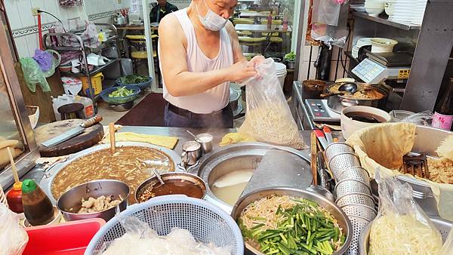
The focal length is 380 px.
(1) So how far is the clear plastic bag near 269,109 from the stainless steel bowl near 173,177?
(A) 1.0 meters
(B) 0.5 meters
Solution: B
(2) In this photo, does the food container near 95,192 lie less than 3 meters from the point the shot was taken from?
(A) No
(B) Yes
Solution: B
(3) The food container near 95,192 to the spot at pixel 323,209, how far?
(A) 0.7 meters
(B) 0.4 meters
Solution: A
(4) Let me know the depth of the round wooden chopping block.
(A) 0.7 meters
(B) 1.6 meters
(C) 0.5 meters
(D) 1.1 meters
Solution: B
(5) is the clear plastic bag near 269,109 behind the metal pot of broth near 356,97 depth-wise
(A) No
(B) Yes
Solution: A
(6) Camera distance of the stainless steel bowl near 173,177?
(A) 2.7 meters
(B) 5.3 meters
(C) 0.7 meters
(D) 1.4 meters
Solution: D
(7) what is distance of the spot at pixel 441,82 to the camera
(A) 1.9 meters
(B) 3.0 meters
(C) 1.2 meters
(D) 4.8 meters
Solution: A
